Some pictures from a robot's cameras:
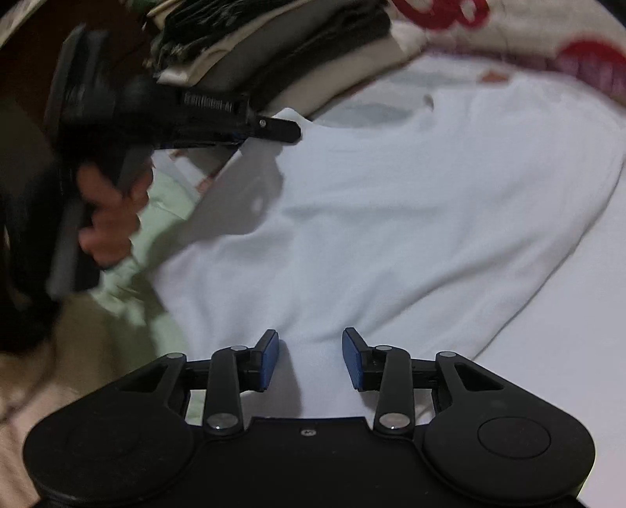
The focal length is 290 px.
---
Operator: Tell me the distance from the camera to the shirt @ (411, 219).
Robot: 8.1 inches.
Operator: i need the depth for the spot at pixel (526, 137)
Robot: 8.2 inches.
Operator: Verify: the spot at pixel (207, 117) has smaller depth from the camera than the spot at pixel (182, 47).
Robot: Yes.
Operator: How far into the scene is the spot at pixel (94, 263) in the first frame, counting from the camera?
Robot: 6.8 inches.
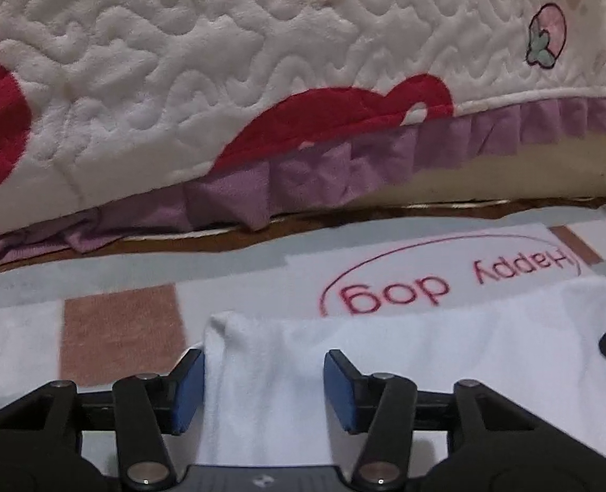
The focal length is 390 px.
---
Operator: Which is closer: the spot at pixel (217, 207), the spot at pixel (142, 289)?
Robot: The spot at pixel (142, 289).
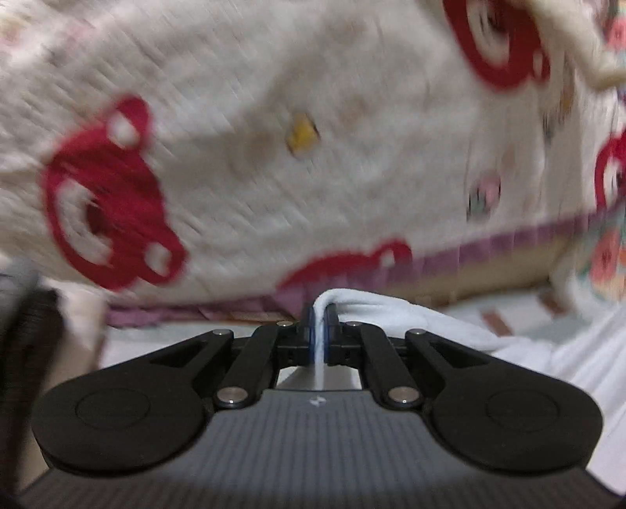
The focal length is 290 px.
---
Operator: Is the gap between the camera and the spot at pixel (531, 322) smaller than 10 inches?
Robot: No.
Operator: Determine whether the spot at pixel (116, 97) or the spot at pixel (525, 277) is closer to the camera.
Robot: The spot at pixel (116, 97).
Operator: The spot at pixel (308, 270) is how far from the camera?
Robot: 15.2 inches.
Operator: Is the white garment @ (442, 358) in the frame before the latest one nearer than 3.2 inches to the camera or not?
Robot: No.
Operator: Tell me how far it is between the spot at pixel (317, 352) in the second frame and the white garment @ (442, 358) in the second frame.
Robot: 2.4 inches.
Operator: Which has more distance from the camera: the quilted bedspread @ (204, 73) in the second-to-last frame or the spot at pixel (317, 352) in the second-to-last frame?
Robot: The quilted bedspread @ (204, 73) in the second-to-last frame.
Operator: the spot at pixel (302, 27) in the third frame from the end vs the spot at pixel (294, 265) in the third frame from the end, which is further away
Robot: The spot at pixel (302, 27) in the third frame from the end.
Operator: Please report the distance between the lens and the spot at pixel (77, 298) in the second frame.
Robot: 8.1 inches.
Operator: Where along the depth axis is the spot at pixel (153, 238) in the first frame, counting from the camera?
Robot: 11.2 inches.
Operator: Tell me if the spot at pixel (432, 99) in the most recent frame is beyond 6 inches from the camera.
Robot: Yes.
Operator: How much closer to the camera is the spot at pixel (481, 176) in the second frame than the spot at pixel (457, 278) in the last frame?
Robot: 3.9 inches.
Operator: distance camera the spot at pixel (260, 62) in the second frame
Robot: 8.8 inches.
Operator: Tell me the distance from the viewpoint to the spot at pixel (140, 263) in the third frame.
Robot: 13.1 inches.
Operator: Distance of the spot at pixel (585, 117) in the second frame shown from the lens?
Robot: 13.3 inches.
